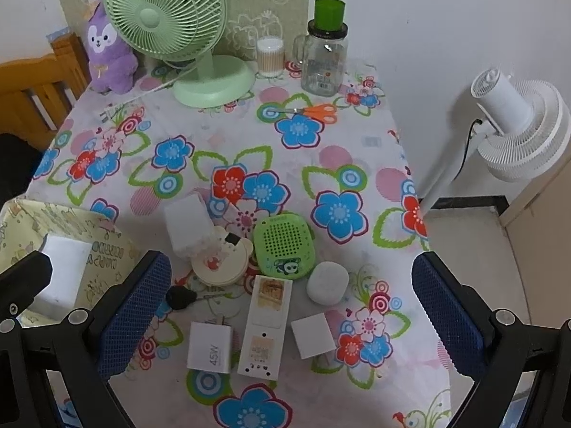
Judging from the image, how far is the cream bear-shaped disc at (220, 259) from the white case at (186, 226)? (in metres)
Just about 0.059 m.

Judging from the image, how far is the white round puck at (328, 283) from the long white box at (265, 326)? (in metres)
Just about 0.089 m.

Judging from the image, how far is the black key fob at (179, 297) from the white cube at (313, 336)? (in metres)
Just about 0.166 m.

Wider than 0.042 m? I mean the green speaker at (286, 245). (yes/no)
yes

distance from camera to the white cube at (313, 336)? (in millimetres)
281 mm.

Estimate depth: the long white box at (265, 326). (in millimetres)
Looks like 289 mm.

